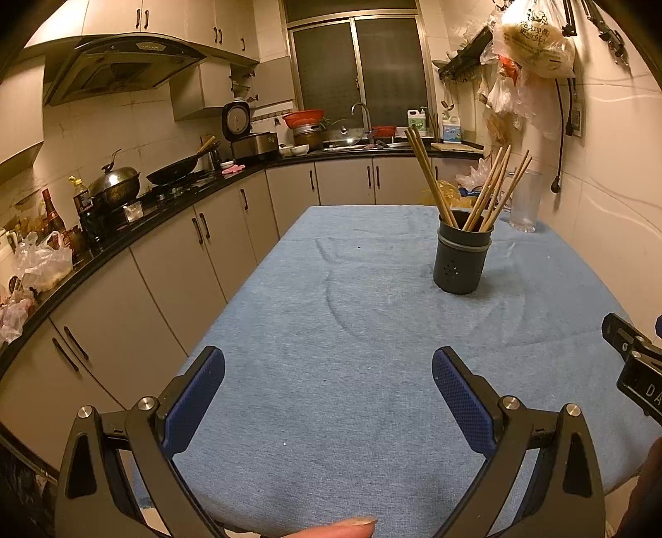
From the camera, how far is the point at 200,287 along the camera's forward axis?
1.055 metres

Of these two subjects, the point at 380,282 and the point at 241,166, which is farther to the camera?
the point at 241,166

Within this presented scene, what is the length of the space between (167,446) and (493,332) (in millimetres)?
326

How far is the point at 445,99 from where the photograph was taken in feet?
4.624

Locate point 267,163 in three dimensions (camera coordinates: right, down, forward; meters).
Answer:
(-0.405, -0.739, 1.538)

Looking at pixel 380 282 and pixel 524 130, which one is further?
pixel 524 130

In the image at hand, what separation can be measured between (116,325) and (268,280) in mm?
654

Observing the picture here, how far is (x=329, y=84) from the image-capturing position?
1.657 m

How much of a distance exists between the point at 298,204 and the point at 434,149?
37.85 inches

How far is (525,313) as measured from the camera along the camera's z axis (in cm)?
27.2

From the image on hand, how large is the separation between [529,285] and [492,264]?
0.081 m

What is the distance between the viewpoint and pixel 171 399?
0.067 meters

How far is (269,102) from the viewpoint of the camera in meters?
1.732

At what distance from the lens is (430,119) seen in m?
1.611

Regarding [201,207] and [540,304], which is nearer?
[540,304]

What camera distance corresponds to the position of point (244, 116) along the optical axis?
5.029 feet

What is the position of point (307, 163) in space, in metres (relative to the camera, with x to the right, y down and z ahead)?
(-0.133, -0.708, 1.502)

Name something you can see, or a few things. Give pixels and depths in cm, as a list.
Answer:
- dark grey utensil holder [461,260]: 30.3 cm
- blue tablecloth [331,331]: 30.2 cm
- kitchen counter [123,231]: 67.5 cm
